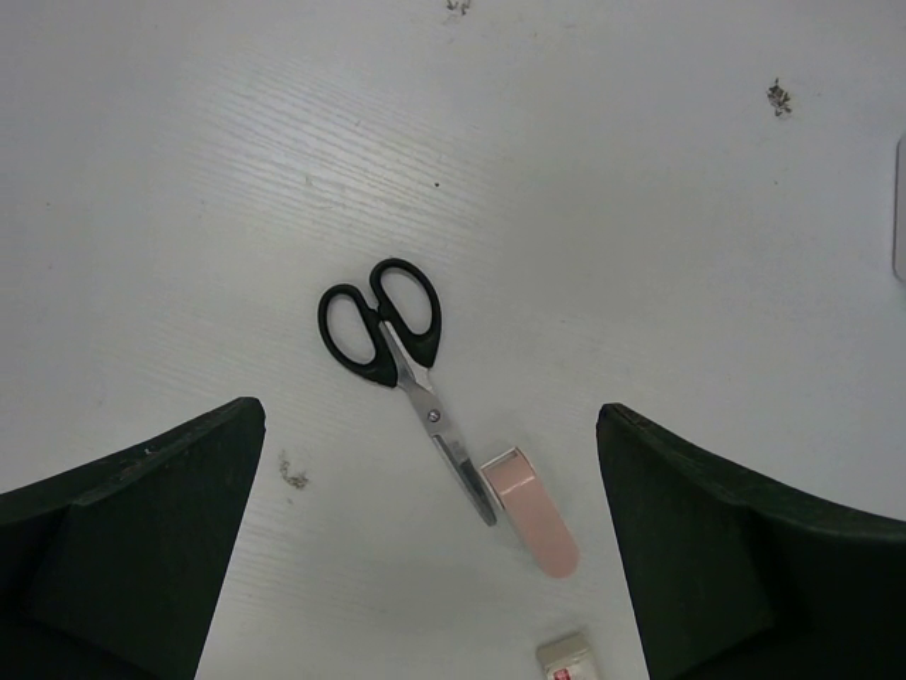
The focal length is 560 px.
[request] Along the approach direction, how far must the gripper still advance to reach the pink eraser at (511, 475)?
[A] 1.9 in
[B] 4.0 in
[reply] [A]
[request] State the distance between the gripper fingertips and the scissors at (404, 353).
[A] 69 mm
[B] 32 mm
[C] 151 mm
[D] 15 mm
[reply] [C]
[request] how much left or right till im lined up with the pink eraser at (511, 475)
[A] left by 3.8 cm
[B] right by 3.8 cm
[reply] [B]
